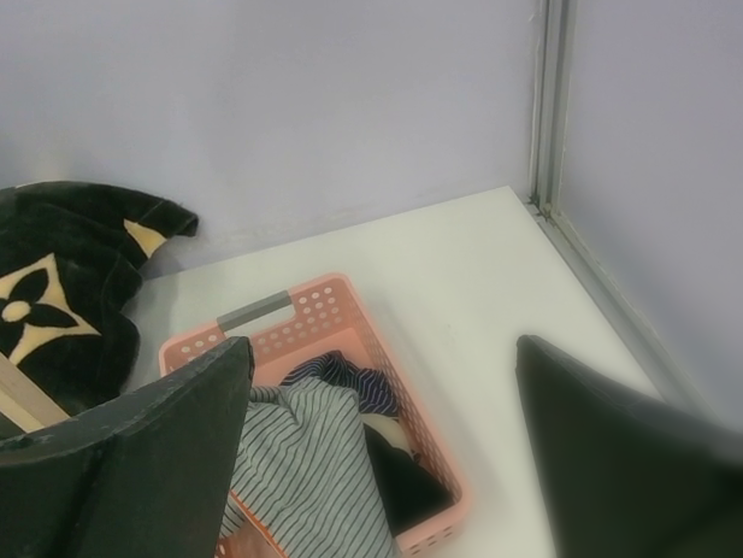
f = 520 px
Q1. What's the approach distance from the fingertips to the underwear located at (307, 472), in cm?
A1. 5.0 cm

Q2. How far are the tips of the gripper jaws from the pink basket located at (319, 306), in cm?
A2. 43.9 cm

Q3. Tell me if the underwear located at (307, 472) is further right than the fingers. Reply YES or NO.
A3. NO

